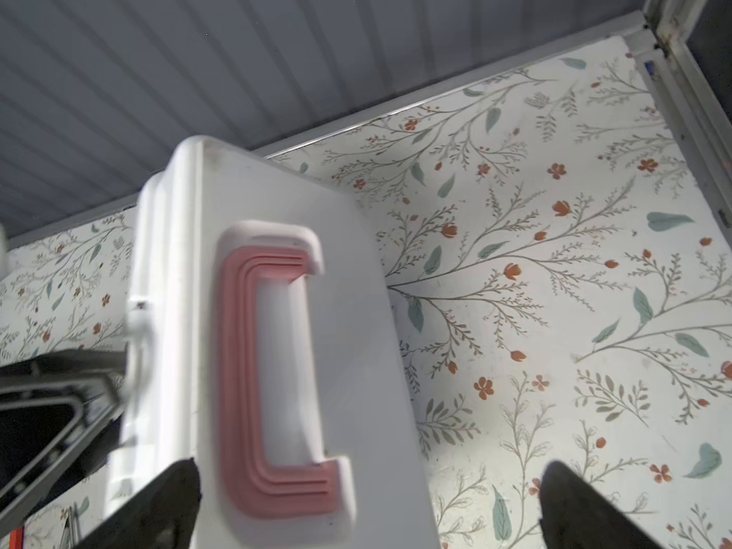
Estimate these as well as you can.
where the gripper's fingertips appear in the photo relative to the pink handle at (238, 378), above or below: below
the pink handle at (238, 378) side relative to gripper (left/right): left
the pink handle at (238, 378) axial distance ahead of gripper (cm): 5.8
